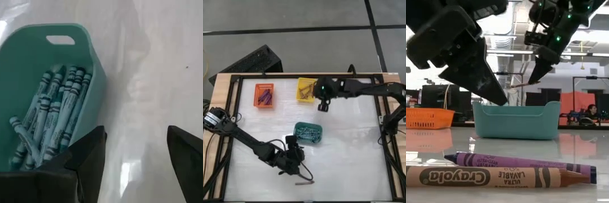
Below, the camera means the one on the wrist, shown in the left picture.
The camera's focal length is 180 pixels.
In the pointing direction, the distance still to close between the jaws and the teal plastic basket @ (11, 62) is 9.3 cm.
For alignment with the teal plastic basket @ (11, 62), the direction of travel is left.
